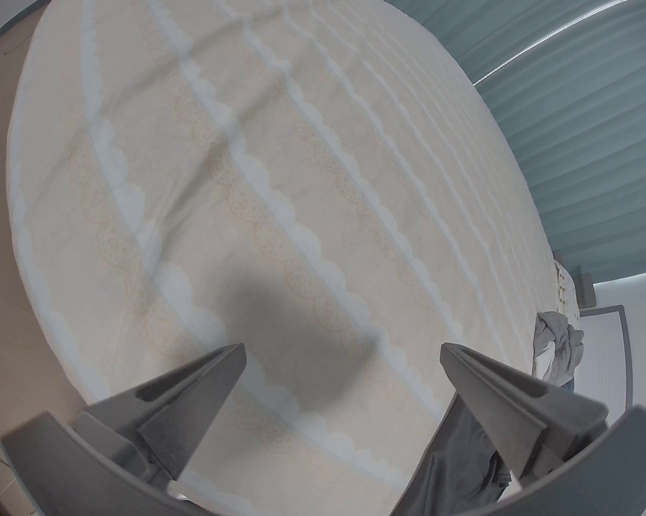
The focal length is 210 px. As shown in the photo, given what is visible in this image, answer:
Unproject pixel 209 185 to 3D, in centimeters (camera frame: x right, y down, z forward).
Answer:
(-6.7, -4.2, 11.3)

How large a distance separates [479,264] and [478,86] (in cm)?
145.0

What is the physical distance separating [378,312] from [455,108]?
51.0 centimetres

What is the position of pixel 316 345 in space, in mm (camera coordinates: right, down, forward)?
(-4, 54, 127)

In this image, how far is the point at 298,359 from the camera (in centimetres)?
12.0

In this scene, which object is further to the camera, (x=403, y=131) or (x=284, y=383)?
(x=403, y=131)

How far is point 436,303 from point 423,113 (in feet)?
0.919

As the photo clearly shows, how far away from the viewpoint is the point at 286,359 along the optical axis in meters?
0.117

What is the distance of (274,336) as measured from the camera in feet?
0.382

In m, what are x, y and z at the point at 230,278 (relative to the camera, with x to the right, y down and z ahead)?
(-0.050, 0.011, 0.111)

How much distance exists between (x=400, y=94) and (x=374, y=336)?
1.035ft

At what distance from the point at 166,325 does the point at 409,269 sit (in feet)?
0.585

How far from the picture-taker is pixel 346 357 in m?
0.135

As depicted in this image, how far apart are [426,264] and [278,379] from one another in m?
0.161

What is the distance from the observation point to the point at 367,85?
20.6cm

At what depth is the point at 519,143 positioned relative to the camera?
0.887 metres

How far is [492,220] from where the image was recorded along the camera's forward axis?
1.020 feet

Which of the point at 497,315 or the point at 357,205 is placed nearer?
the point at 357,205

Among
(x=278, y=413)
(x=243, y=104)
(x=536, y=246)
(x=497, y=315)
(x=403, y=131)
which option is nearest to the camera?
(x=278, y=413)

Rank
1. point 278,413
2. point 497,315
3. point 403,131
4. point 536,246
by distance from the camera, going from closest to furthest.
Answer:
point 278,413
point 403,131
point 497,315
point 536,246

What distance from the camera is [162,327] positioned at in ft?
0.294

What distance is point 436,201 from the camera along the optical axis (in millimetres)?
222

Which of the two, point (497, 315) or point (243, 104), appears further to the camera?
point (497, 315)
